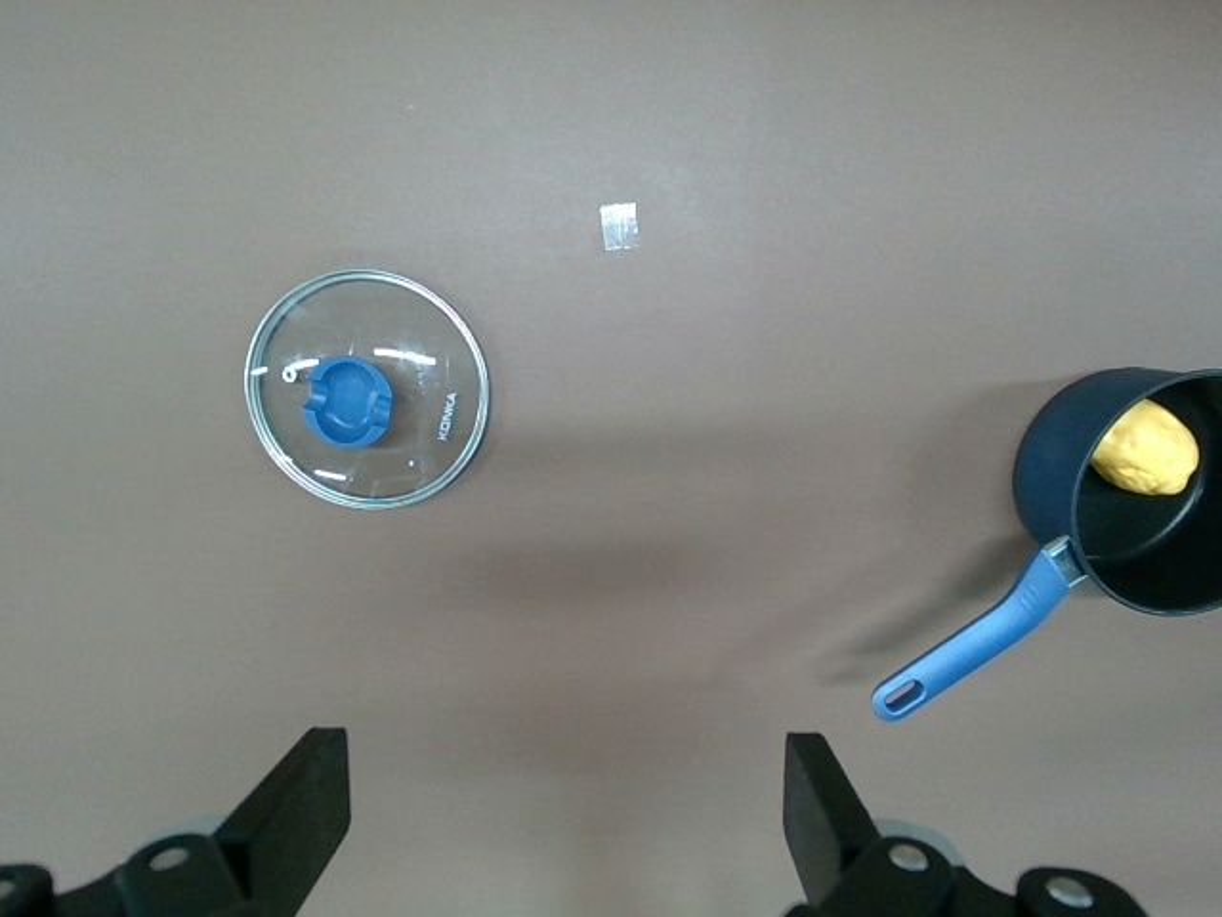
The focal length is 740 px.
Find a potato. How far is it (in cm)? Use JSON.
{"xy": [1146, 453], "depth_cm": 51.8}
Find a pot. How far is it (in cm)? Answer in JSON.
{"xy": [1137, 503], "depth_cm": 56.1}
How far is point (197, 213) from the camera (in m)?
0.504
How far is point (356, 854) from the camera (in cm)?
62.6
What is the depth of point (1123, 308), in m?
0.540
